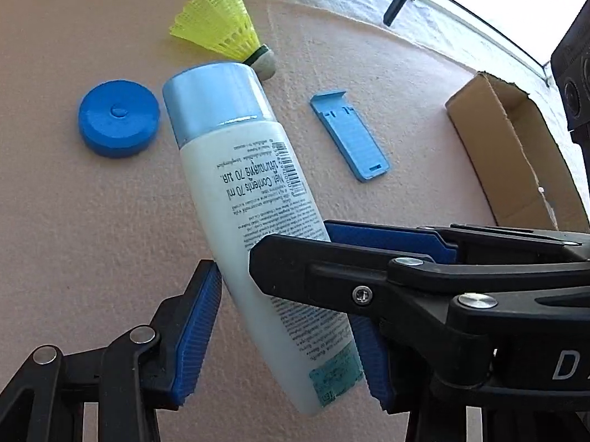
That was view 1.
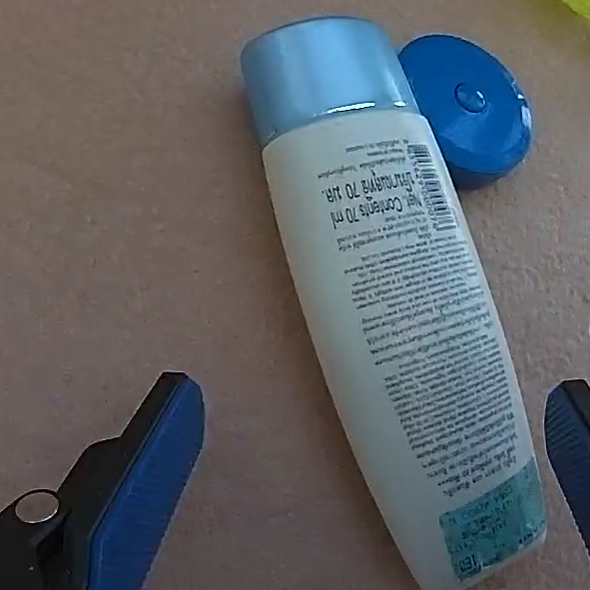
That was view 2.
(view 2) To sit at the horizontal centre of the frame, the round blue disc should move left.
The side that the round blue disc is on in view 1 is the left.
